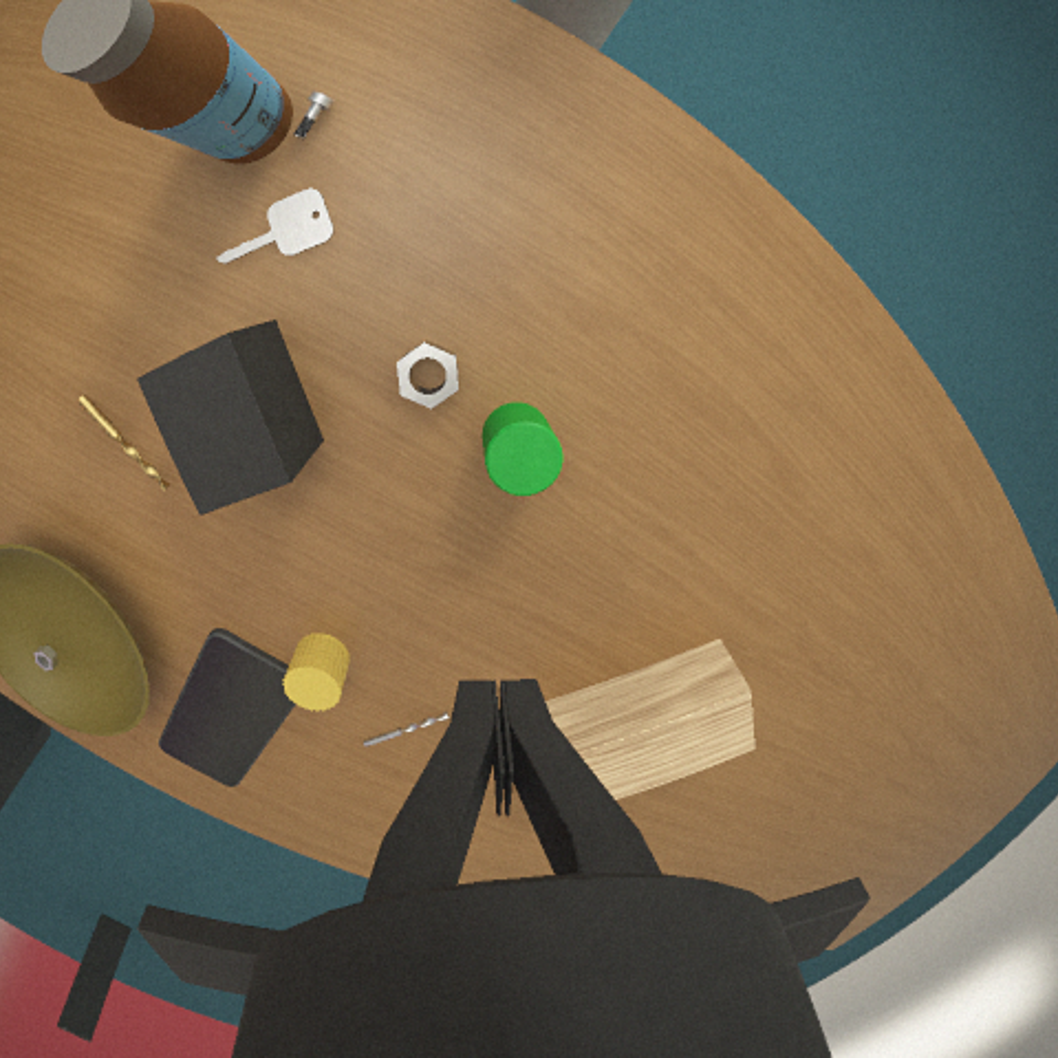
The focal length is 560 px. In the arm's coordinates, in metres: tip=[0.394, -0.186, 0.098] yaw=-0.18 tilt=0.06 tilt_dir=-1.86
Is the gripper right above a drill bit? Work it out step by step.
Drill bit: pixel (406, 728)
Spot straight below the gripper: (480, 491)
Gap right in the picture ≈ -0.043 m
Gap up in the picture ≈ -0.160 m
Picture right, in the arm's axes = (cos(yaw), sin(yaw)) = (cos(-0.18), sin(-0.18)) = (0.984, -0.179)
Picture up, in the arm's axes = (-sin(yaw), cos(yaw)) = (0.179, 0.984)
Move = gap right * picture right + gap up * picture up = -0.043 * (0.984, -0.179) + (-0.160) * (0.179, 0.984) = (-0.071, -0.150) m
Target = tip + move = (0.394, -0.186) + (-0.071, -0.150) = (0.323, -0.336) m
Length of the move = sqrt((-0.071)^2 + (-0.150)^2) = 0.166 m
Lined up (within 0.02 m)? 0.166 >= 0.02, so no
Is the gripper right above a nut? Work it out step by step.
Nut: pixel (419, 391)
Spot straight below the gripper: (480, 491)
Gap right in the picture ≈ -0.028 m
Gap up in the picture ≈ 0.052 m
Picture right, in the arm's axes = (cos(yaw), sin(yaw)) = (cos(-0.18), sin(-0.18)) = (0.984, -0.179)
Picture up, in the arm's axes = (-sin(yaw), cos(yaw)) = (0.179, 0.984)
Move = gap right * picture right + gap up * picture up = -0.028 * (0.984, -0.179) + 0.052 * (0.179, 0.984) = (-0.018, 0.056) m
Target = tip + move = (0.394, -0.186) + (-0.018, 0.056) = (0.376, -0.130) m
Length of the move = sqrt((-0.018)^2 + 0.056^2) = 0.059 m
Lined up (within 0.02 m)? 0.059 >= 0.02, so no
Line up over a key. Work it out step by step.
Key: pixel (292, 225)
Spot straight below the gripper: (480, 491)
Gap right in the picture ≈ -0.084 m
Gap up in the picture ≈ 0.130 m
Picture right, in the arm's axes = (cos(yaw), sin(yaw)) = (cos(-0.18), sin(-0.18)) = (0.984, -0.179)
Picture up, in the arm's axes = (-sin(yaw), cos(yaw)) = (0.179, 0.984)
Move = gap right * picture right + gap up * picture up = -0.084 * (0.984, -0.179) + 0.130 * (0.179, 0.984) = (-0.059, 0.143) m
Target = tip + move = (0.394, -0.186) + (-0.059, 0.143) = (0.335, -0.043) m
Length of the move = sqrt((-0.059)^2 + 0.143^2) = 0.155 m
Lined up before the move (within 0.02 m)? 0.155 >= 0.02, so no
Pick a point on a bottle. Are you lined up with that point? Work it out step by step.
Bottle: pixel (170, 76)
Spot straight below the gripper: (480, 491)
Gap right in the picture ≈ -0.093 m
Gap up in the picture ≈ 0.173 m
Picture right, in the arm's axes = (cos(yaw), sin(yaw)) = (cos(-0.18), sin(-0.18)) = (0.984, -0.179)
Picture up, in the arm's axes = (-sin(yaw), cos(yaw)) = (0.179, 0.984)
Move = gap right * picture right + gap up * picture up = -0.093 * (0.984, -0.179) + 0.173 * (0.179, 0.984) = (-0.061, 0.187) m
Target = tip + move = (0.394, -0.186) + (-0.061, 0.187) = (0.333, 0.001) m
Length of the move = sqrt((-0.061)^2 + 0.187^2) = 0.197 m
Lined up (within 0.02 m)? 0.197 >= 0.02, so no
